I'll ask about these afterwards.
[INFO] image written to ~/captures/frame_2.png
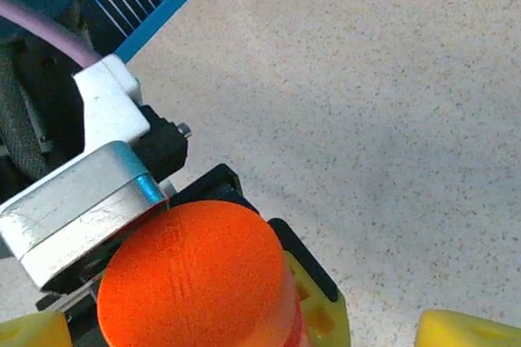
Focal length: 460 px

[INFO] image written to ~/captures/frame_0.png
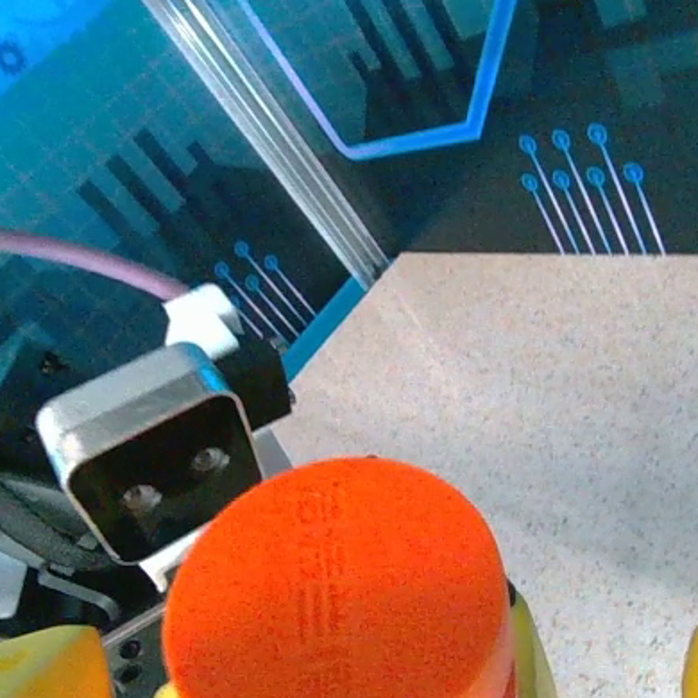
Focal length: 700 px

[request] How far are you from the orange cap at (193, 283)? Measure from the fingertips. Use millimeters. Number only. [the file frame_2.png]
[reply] 15
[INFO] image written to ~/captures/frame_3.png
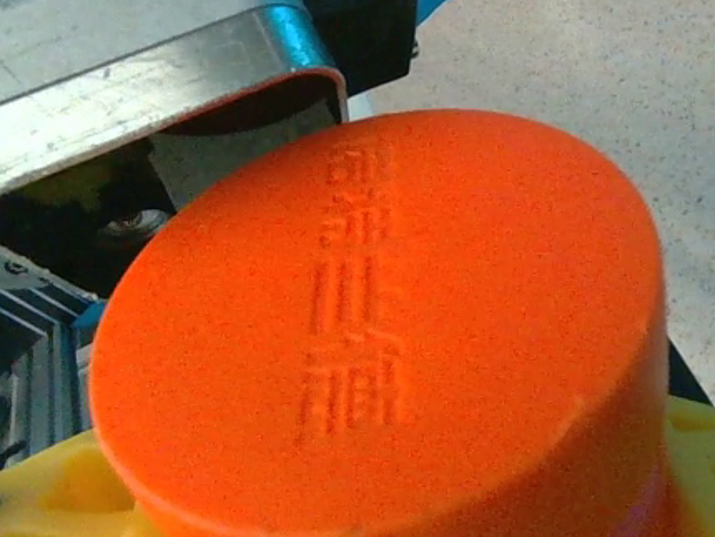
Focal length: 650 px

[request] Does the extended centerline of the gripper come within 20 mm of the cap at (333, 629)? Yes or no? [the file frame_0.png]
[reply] Yes.
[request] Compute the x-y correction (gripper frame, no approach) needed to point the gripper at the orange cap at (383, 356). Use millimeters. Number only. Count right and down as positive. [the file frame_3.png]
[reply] (-5, -36)
